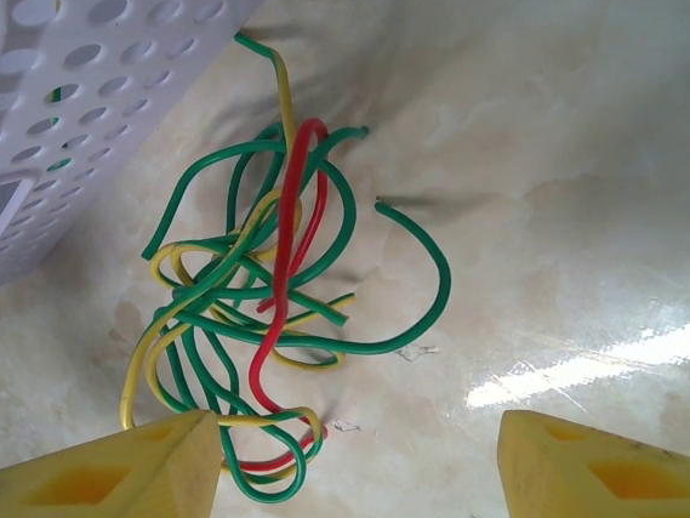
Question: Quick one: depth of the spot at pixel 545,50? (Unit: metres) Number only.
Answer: 0.108

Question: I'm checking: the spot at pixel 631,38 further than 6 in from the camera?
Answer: No.

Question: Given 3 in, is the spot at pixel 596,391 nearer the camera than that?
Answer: No.

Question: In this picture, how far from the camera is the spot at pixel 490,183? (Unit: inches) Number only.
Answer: 5.0

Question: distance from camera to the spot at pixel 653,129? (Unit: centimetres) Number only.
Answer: 10.3

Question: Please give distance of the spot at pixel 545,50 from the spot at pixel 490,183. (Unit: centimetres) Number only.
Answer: 3.4

